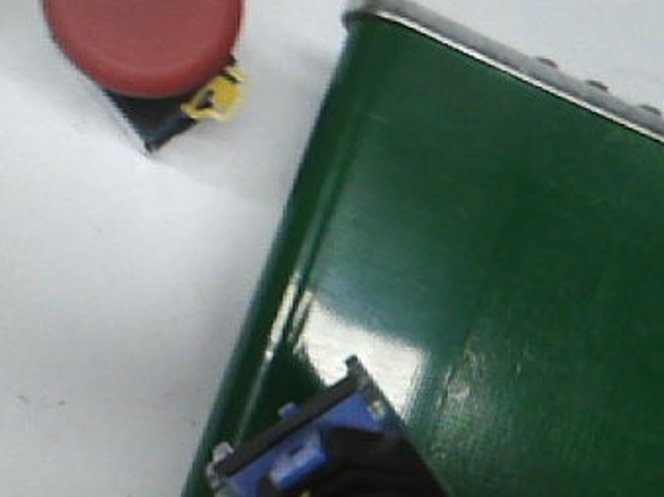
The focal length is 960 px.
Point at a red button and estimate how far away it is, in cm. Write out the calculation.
Location: (148, 26)
Edge pixels: (52, 28), (238, 28)
Span in pixels = 238 - 52 = 186 px
Actual span ≈ 3.5 cm
Distance = focal length * actual span / span in pixels = 960 * 3.5 / 186 = 18.1 cm
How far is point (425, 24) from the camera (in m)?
0.204
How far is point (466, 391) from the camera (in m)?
0.216
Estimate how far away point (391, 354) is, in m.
0.211
